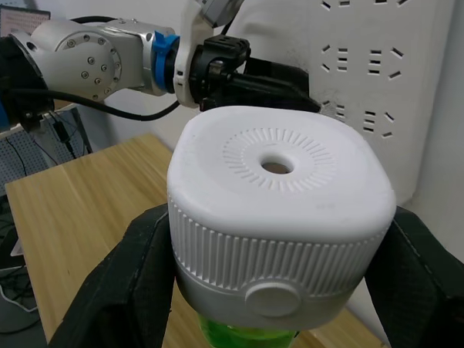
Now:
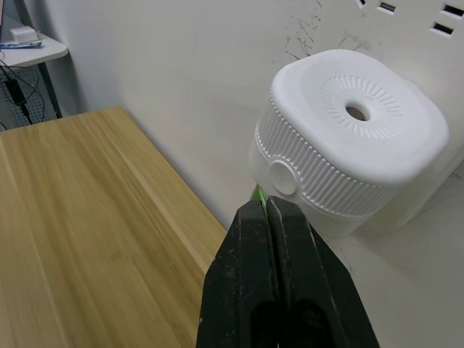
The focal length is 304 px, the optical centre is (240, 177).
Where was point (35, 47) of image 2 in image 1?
hidden
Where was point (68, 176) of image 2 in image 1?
[120, 191]
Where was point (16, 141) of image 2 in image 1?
[76, 169]
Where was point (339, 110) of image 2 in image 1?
moved
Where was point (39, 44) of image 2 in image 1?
hidden
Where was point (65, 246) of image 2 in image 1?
hidden
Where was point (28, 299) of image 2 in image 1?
hidden
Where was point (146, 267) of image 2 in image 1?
hidden
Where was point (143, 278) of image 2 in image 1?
hidden
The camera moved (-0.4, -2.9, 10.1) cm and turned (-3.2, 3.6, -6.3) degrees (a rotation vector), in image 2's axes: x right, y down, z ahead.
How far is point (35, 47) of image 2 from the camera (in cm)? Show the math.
Match in image 1: hidden, so can't triangulate
Estimated depth ≈ 85.6 cm
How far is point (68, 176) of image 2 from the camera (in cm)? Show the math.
Match in image 1: (120, 191)
Lens distortion: small
Corrected for the turn = (120, 191) rotated by (3.2, -3.6, 6.3) degrees = (97, 160)
Disparity in x = 97 - 68 = 29 px
Pixels from centre = 97 - 240 = -143 px
Depth = (focal length * move right - pixels from centre * move ahead) / disparity = (304 * (-0.4) - (-143) * 10.1) / 29 = (-121.6 - (-1444.3)) / 29 = 1322.7 / 29 = 45.6 cm
